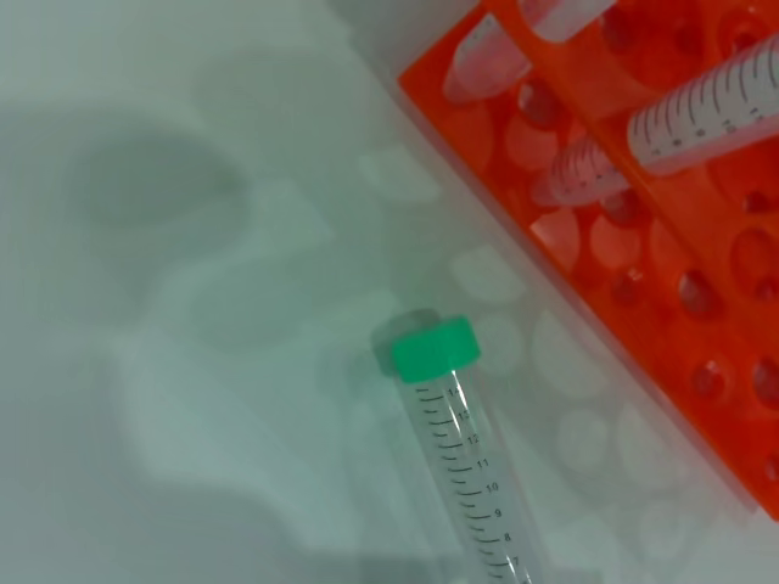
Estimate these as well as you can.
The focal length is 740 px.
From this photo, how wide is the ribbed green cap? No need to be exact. Width-wise, the ribbed green cap comes in at 0.01 meters.
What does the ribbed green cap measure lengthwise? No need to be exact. Lengthwise, the ribbed green cap comes in at around 0.02 meters.
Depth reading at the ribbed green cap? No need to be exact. Along the camera's viewing axis, the ribbed green cap is 0.17 meters out.
